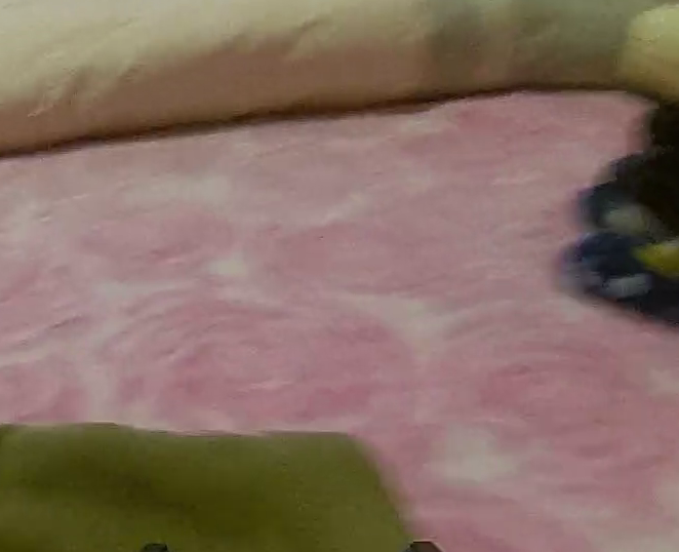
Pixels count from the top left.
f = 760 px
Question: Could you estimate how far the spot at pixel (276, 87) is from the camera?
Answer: 65.2 centimeters.

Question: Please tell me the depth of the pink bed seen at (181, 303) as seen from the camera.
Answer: 35.1 centimeters.

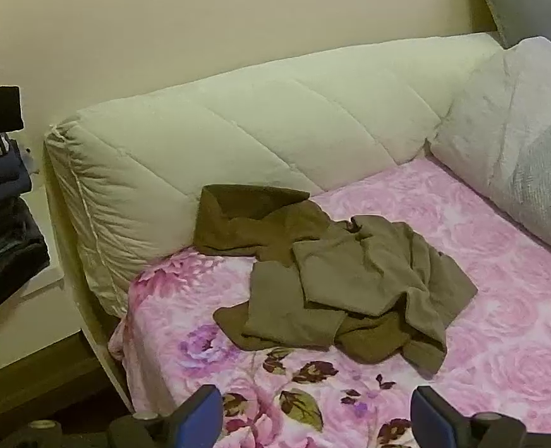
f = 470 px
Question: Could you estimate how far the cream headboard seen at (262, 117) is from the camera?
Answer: 96.1 centimeters.

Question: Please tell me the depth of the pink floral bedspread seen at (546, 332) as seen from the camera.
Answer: 67.3 centimeters.

